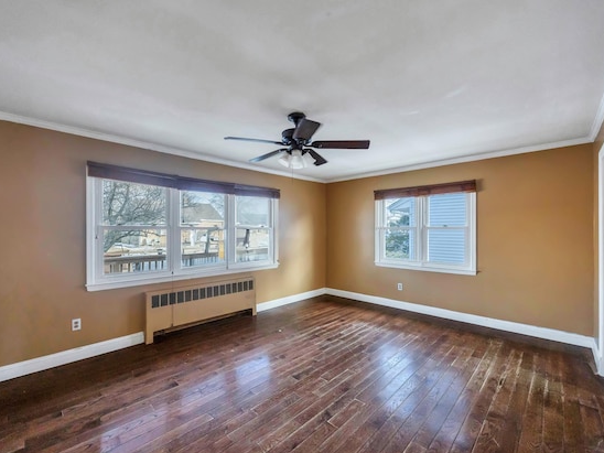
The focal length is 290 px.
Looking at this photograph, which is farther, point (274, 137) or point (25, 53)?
point (274, 137)

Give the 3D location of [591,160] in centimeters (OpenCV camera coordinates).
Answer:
(340, -78, 346)

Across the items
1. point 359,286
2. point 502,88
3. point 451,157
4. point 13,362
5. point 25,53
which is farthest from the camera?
point 359,286

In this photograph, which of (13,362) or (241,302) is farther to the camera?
(241,302)

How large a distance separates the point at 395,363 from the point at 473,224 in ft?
8.12

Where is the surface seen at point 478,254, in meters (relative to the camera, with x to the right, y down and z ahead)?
(2.58, 0.40, 4.25)

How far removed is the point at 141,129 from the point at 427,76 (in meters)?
2.84

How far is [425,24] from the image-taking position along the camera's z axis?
153 centimetres

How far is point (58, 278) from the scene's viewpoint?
9.65ft

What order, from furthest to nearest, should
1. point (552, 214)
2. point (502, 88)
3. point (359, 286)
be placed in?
point (359, 286) > point (552, 214) > point (502, 88)

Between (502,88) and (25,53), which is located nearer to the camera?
(25,53)

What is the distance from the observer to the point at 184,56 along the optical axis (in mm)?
1790

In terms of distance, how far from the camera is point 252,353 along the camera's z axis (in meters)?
3.26

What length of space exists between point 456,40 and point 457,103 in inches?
37.3

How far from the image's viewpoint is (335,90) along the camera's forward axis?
2.24 metres

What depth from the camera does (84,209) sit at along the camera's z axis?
310cm

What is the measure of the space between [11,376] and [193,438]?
2.15 metres

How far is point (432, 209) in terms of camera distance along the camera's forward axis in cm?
473

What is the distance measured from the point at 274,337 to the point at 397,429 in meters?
1.94

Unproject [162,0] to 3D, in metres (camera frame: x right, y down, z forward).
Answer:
(-0.66, -1.07, 1.34)

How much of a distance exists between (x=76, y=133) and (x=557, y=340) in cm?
618

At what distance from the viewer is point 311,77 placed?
2.04 meters

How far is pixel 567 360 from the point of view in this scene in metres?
3.13
